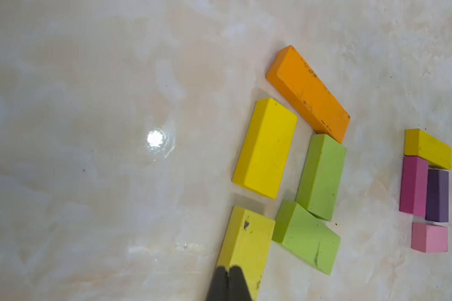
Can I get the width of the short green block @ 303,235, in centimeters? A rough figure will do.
3 centimeters.
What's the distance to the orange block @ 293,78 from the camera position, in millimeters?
192 millimeters.
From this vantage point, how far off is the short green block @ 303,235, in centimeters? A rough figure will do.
19 centimeters.
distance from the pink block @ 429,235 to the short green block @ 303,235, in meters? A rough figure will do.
0.21 meters.
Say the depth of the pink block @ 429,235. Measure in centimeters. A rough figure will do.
29 centimeters.
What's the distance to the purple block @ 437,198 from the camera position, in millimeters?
315 millimeters.
